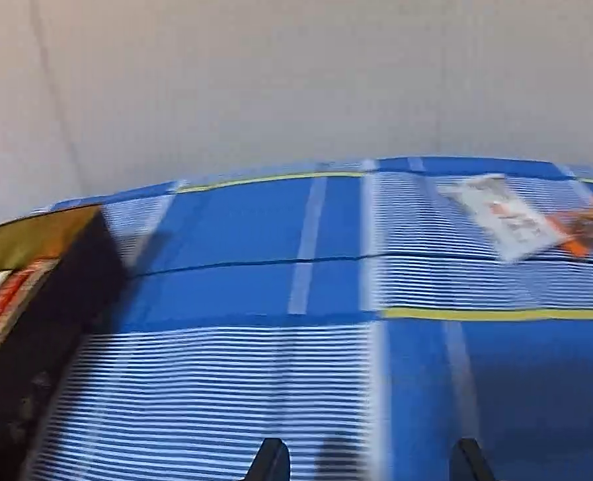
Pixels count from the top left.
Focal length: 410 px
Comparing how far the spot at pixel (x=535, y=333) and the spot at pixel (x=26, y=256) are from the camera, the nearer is the spot at pixel (x=535, y=333).
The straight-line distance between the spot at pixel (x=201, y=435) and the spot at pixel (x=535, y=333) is 16.2 cm.
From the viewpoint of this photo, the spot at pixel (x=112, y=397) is 17.9 cm away.
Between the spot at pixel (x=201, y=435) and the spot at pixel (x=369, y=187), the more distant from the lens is the spot at pixel (x=369, y=187).
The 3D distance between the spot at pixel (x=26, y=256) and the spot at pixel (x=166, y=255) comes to 14.9 cm.
